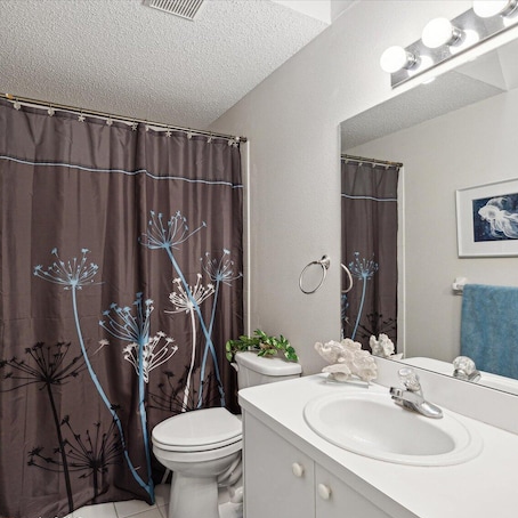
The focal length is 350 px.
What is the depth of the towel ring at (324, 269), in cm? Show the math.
Endpoints: (325, 254), (305, 294)
True size ≈ 21.0 cm
Size in pixels = √((325 − 305)² + (294 − 254)²) = 45 px
Depth = focal length × true size ÷ size in pixels = 350 × 21.0 ÷ 45 = 163.3 cm
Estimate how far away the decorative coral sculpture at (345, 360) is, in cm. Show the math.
Endpoints: (316, 352), (374, 358)
True size ≈ 23.3 cm
Size in pixels = √((374 − 316)² + (358 − 352)²) = 58 px
Depth = focal length × true size ÷ size in pixels = 350 × 23.3 ÷ 58 = 140.6 cm
